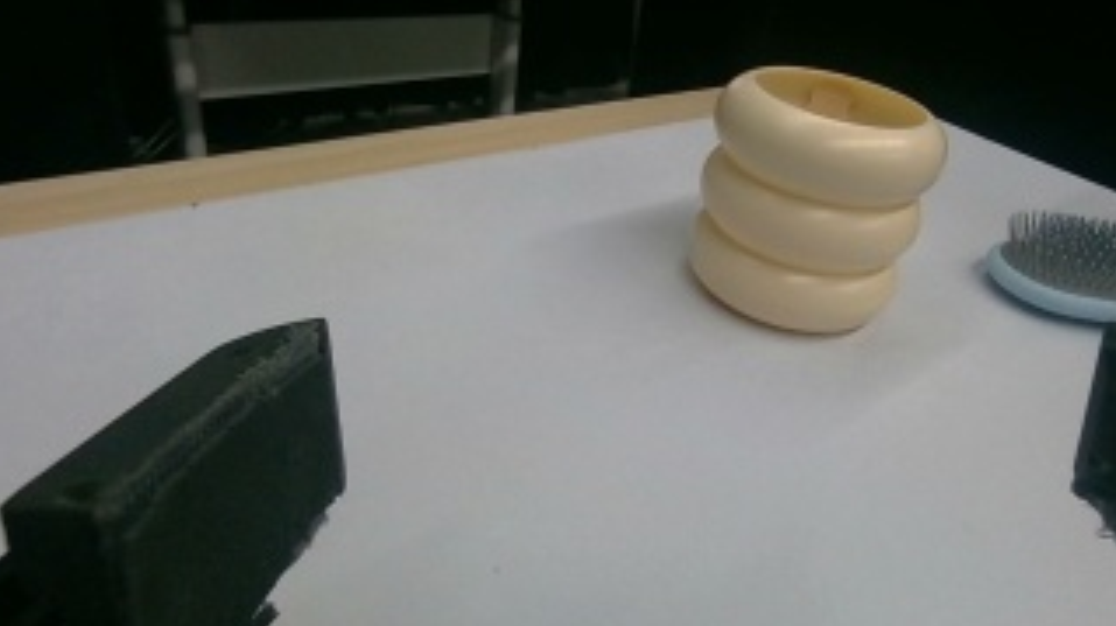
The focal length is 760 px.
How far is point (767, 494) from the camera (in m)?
0.27
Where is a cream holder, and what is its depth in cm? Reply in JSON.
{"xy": [823, 166], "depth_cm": 30.5}
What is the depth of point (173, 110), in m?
1.47
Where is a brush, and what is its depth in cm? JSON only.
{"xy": [1096, 271], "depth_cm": 42.7}
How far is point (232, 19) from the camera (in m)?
1.53
